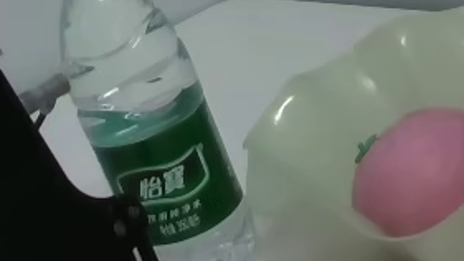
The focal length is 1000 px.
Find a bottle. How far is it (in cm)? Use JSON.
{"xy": [146, 121], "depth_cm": 45.2}
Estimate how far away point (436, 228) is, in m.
0.352
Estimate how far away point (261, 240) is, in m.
0.497
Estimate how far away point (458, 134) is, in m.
0.405
